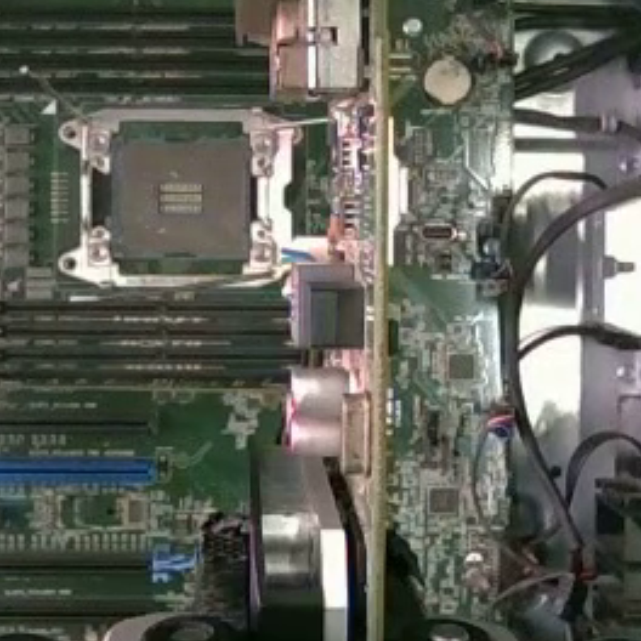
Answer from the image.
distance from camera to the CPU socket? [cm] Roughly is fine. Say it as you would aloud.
Forty-one centimetres.
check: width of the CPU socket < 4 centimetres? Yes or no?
No.
